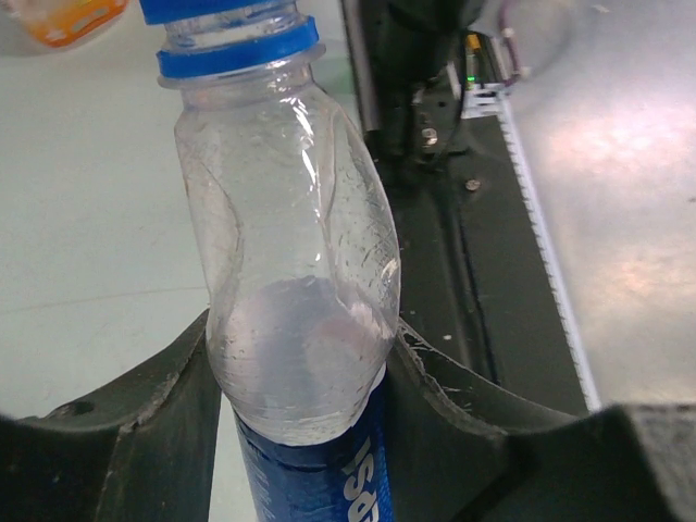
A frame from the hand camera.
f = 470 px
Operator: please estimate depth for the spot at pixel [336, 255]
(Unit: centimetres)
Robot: Its depth is about 9.2 centimetres.
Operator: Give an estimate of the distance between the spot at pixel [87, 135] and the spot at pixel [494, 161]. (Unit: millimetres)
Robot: Around 346 millimetres, point to point.
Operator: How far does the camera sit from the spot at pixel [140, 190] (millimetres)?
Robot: The camera is 367 millimetres from the spot at pixel [140, 190].
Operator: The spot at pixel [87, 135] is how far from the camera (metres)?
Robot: The spot at pixel [87, 135] sits about 0.382 metres away.
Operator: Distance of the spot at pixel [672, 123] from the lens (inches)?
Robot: 17.2 inches, roughly.
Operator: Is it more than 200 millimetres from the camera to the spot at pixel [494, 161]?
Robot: Yes.
